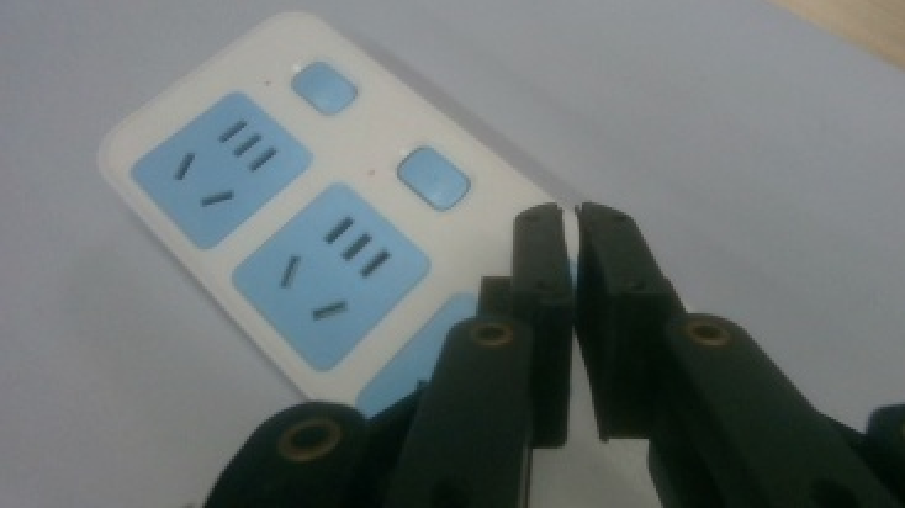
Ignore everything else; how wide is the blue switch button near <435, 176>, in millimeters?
11 mm.
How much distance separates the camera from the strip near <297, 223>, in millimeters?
127 mm.
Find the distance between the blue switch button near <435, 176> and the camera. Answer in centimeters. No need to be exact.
13 cm.
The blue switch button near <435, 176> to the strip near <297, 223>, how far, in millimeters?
34 mm.
